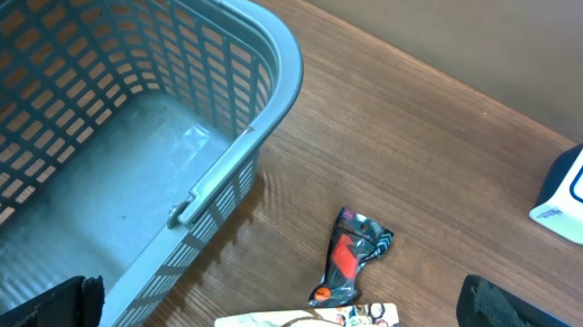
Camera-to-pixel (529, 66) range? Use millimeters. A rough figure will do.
550
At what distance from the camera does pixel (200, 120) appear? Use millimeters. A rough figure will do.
546
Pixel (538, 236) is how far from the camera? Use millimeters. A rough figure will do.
532
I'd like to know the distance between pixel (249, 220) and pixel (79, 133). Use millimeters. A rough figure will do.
274
